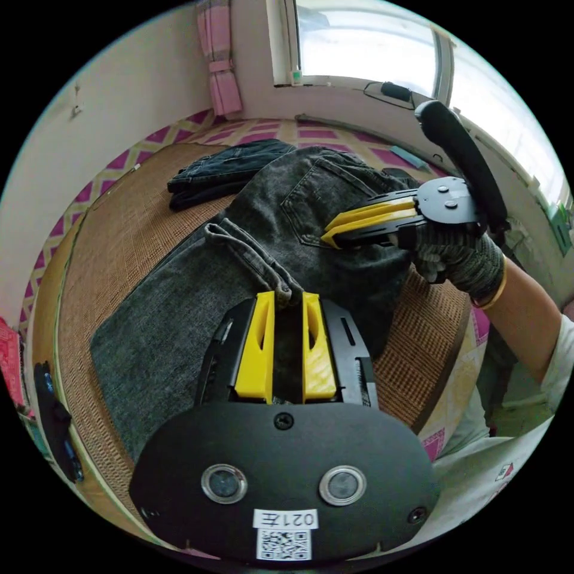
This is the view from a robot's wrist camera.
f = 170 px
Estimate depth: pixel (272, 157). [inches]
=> 13.1
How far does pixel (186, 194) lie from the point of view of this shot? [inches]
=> 12.2
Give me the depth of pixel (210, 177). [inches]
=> 11.8
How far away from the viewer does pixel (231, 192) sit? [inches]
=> 12.3
